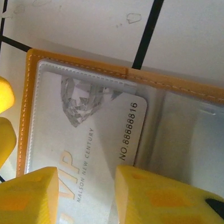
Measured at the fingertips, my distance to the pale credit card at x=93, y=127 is 2 centimeters.
